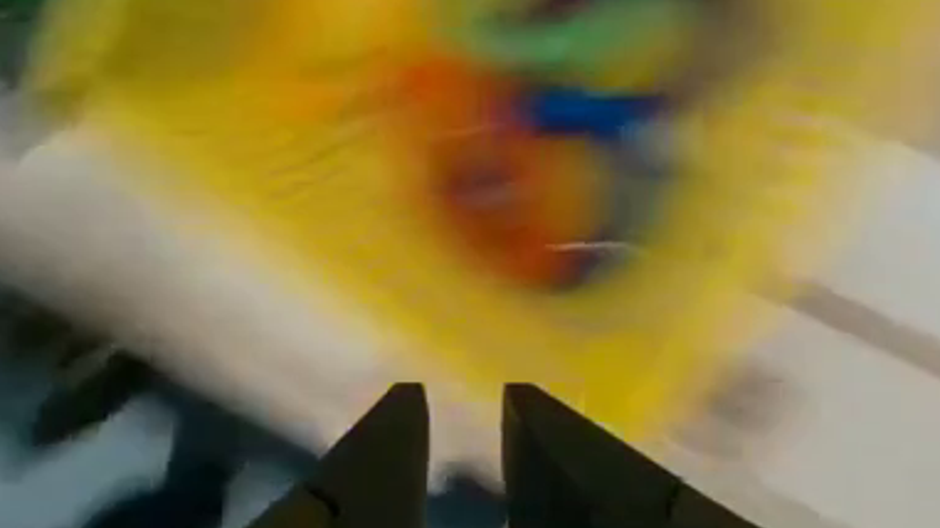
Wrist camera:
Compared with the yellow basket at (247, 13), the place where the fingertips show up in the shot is lower.
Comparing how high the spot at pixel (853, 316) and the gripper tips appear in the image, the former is higher.
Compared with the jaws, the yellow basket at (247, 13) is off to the left.
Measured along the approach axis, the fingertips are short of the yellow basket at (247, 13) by 138 millimeters.
